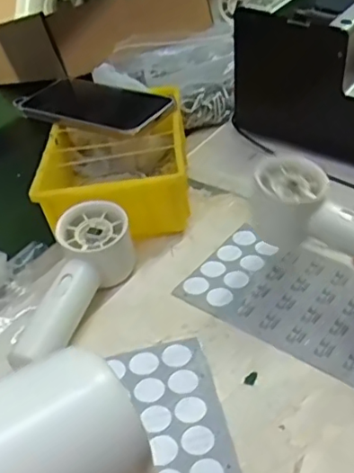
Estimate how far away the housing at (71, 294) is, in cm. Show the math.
Edges: (101, 200), (42, 358)
Real span: about 13.3 cm
Span in pixels = sqrt((101 - 42)^2 + (358 - 200)^2) = 169 px
Focal length: about 580 px
Depth = focal length * real span / span in pixels = 580 * 13.3 / 169 = 45.6 cm
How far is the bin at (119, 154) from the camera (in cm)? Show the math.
Edges: (29, 188), (188, 187)
Real span: about 15.7 cm
Span in pixels = sqrt((188 - 29)^2 + (188 - 187)^2) = 159 px
Depth = focal length * real span / span in pixels = 580 * 15.7 / 159 = 57.3 cm
